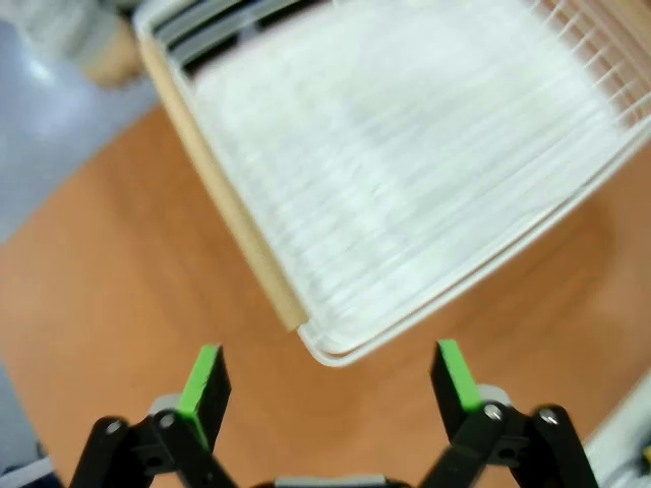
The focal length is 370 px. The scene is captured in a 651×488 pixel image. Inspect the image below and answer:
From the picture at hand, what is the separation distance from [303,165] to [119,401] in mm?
319

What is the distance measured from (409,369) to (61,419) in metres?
0.41

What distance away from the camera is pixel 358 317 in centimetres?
33.4

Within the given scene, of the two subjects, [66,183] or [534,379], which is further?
[66,183]

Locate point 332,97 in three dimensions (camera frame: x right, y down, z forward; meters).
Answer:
(0.007, -0.162, 0.369)

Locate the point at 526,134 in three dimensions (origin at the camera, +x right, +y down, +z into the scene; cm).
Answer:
(22.2, -12.7, 35.2)

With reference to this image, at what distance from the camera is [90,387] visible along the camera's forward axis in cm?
33.4

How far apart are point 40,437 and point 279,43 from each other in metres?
0.58

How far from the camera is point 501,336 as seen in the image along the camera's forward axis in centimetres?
32.8

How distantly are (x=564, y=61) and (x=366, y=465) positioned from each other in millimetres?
530

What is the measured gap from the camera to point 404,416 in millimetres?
321

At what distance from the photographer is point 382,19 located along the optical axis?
38.3 cm

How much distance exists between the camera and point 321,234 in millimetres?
349

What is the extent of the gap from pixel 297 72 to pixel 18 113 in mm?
855

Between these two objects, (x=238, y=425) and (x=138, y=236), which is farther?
(x=138, y=236)

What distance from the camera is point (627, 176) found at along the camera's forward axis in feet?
1.12

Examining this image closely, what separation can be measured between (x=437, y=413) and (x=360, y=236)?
0.19 meters

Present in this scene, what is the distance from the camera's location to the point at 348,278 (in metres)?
0.34

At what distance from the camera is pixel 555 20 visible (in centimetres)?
37.4

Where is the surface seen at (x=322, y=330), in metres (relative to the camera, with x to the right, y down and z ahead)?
(-0.002, 0.075, 0.334)

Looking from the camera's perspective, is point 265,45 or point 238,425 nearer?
point 238,425
